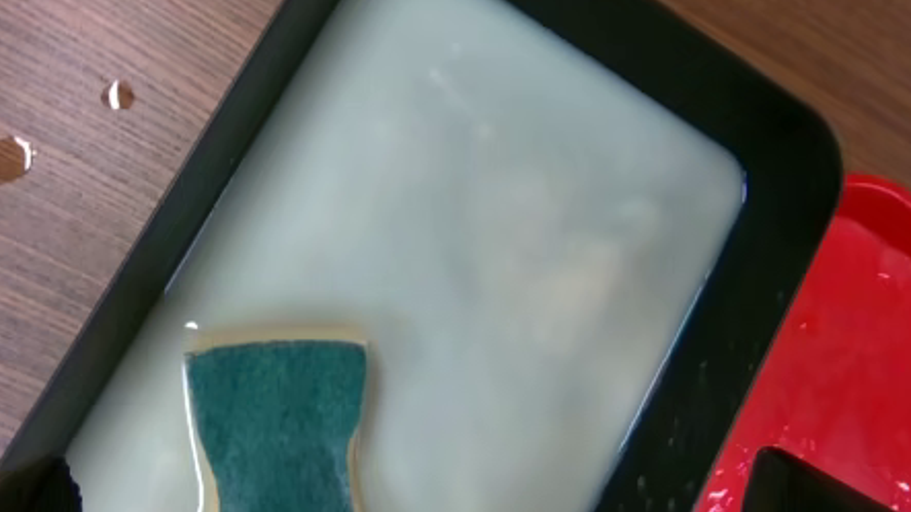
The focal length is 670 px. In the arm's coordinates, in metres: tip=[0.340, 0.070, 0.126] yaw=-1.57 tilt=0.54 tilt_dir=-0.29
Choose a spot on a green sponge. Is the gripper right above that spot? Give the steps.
Green sponge: pixel (276, 385)
Where the gripper would land: (347, 384)
Gap right in the picture ~ -0.021 m
Gap up in the picture ~ 0.000 m
Picture right, in the arm's axes = (cos(yaw), sin(yaw)) = (cos(-1.57), sin(-1.57)) = (0.001, -1.000)
Picture up, in the arm's axes = (-sin(yaw), cos(yaw)) = (1.000, 0.001)
Move = gap right * picture right + gap up * picture up = -0.021 * (0.001, -1.000) + 0.000 * (1.000, 0.001) = (0.000, 0.021) m
New position = tip + move = (0.340, 0.070) + (0.000, 0.021) = (0.340, 0.091) m
Distance to move = sqrt(0.000**2 + 0.021**2) = 0.021 m
Lined up (within 0.02 m)? 0.021 >= 0.02, so no
